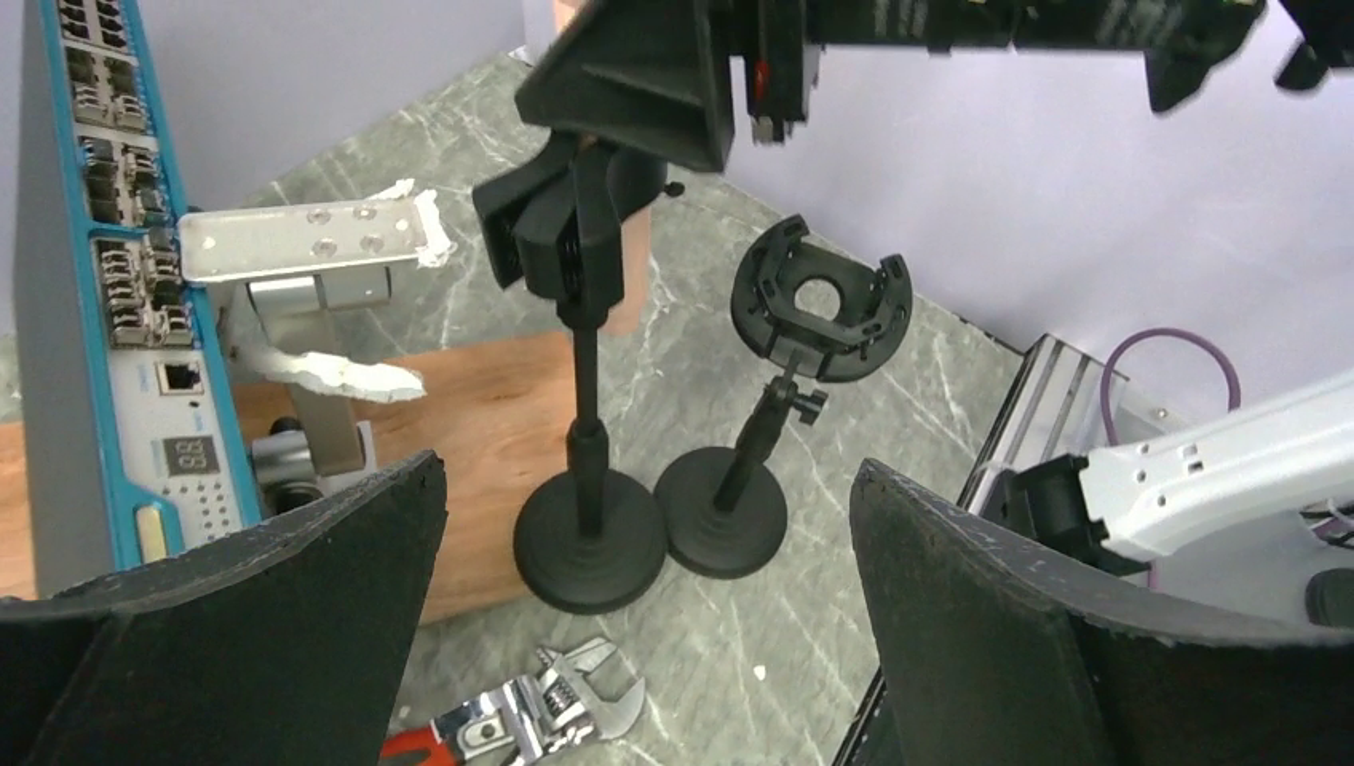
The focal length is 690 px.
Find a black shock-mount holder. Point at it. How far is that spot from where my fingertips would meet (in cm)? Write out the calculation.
Where the fingertips would meet: at (646, 468), depth ≈ 14.9 cm
Black shock-mount holder: at (720, 498), depth ≈ 52.9 cm
Ahead = object depth - fingertip depth = 52.9 - 14.9 = 38.0 cm
Right of the fingertips ≈ 4.1 cm
Down from the fingertips ≈ 6.8 cm
Straight-line distance = sqrt(ahead^2 + right^2 + down^2) = sqrt(38.0^2 + 4.1^2 + 6.8^2) = 38.8 cm
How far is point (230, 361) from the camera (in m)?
0.332
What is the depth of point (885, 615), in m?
0.123
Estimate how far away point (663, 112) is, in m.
0.219
